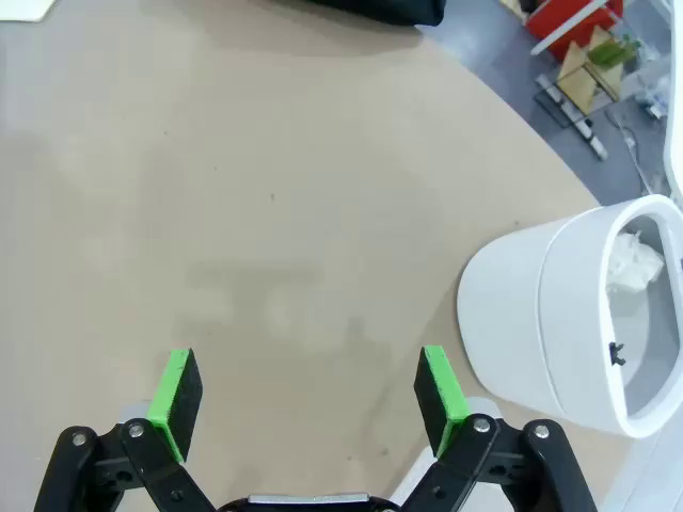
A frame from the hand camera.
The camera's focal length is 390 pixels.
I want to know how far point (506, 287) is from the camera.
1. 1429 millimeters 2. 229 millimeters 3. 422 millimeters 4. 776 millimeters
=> 2.
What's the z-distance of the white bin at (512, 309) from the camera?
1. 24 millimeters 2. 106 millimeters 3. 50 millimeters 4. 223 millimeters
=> 4.
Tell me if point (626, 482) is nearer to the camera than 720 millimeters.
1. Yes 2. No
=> 1.
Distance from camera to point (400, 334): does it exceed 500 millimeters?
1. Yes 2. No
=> 2.
